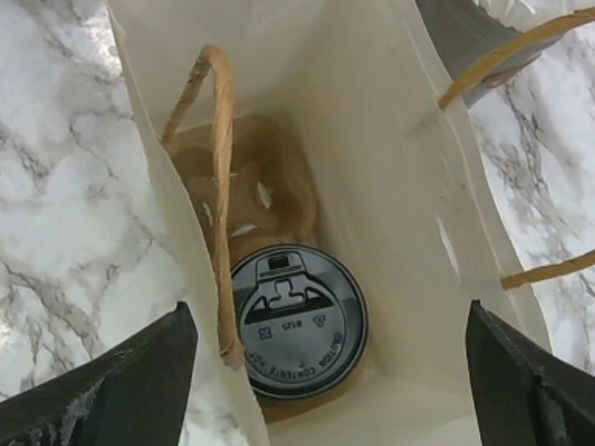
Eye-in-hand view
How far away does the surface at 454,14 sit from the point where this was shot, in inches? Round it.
I'd say 15 in.
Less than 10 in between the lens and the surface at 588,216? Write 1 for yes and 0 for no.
0
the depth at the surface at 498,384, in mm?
Somewhere near 114 mm.
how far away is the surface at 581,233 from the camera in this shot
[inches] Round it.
21 in from the camera.
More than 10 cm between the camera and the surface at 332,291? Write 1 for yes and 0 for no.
1
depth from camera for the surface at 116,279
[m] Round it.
It's 0.47 m away.
